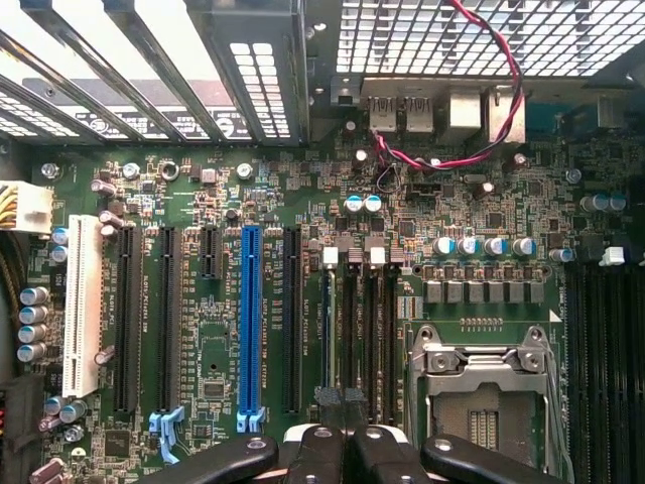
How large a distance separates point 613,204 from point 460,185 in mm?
76

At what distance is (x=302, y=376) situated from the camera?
0.20 metres

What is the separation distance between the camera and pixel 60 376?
19.5 centimetres

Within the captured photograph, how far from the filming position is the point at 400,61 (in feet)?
0.53

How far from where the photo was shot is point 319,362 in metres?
0.20

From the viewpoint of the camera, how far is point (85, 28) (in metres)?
0.11

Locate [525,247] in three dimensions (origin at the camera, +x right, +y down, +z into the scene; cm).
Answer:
(10.2, 0.0, 19.7)

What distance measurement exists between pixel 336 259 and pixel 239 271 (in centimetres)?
5.2

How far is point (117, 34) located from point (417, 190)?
14.1cm

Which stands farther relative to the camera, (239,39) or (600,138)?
(600,138)

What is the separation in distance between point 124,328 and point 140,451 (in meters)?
0.06

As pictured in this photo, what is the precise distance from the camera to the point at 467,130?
0.18 m

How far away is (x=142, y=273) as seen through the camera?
201 mm

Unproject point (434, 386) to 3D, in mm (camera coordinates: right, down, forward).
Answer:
(55, 68, 192)

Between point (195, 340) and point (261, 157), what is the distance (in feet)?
0.33

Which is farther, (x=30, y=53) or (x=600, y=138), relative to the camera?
(x=600, y=138)

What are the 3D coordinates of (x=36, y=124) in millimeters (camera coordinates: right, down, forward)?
(-129, -55, 177)

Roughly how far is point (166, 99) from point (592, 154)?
21.1 cm

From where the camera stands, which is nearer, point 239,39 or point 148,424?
point 239,39

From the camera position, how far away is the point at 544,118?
0.20 meters

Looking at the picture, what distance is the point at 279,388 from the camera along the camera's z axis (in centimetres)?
19.9

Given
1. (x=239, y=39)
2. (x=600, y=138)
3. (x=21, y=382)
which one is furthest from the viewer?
(x=600, y=138)

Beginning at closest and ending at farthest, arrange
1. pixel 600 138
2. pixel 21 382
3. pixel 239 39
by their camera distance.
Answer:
1. pixel 239 39
2. pixel 21 382
3. pixel 600 138
